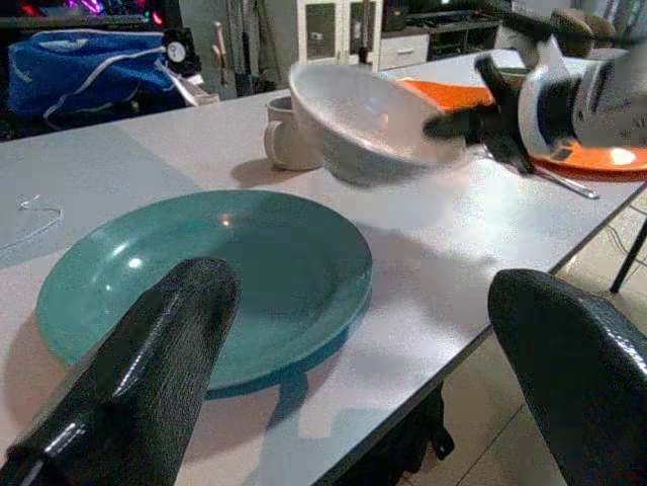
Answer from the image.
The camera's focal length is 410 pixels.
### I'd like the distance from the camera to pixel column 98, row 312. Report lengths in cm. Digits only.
26.8

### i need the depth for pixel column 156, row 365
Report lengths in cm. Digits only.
6.2

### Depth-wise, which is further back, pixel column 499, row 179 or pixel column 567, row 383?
pixel column 499, row 179

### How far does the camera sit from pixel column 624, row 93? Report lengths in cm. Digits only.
26.2

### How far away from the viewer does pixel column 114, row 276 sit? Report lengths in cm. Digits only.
30.2

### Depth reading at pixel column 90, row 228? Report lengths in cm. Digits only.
39.8

